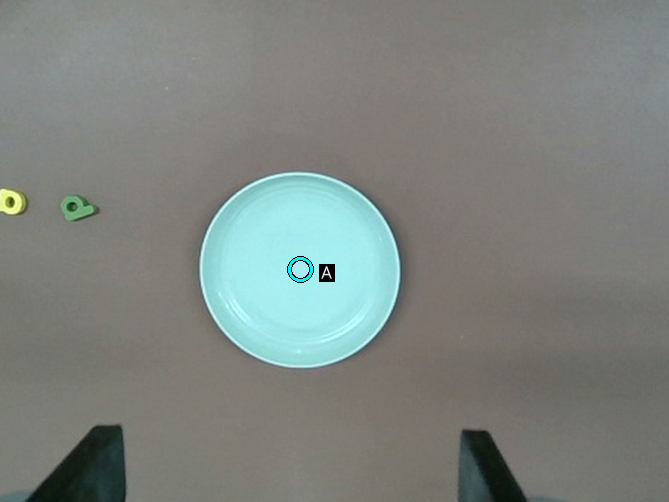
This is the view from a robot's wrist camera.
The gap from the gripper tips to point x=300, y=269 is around 426 mm.
